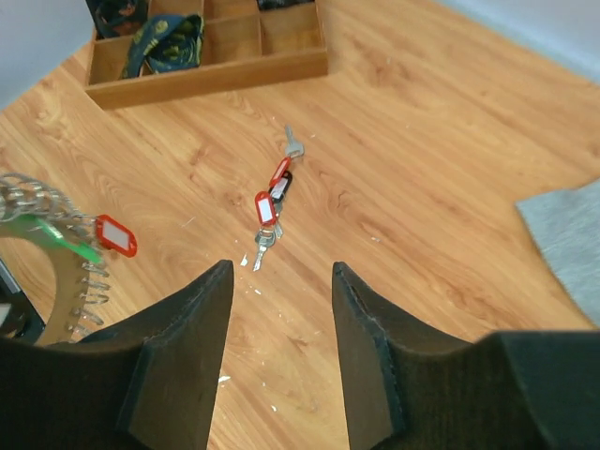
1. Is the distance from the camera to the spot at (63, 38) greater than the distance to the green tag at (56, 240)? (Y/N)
Y.
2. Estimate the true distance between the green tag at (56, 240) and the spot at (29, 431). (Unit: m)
~0.19 m.
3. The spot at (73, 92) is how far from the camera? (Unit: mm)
~577 mm.
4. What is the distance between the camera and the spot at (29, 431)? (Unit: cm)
~4 cm.
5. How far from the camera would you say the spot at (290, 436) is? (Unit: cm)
~37 cm.
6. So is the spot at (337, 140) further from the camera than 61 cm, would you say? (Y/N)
N.
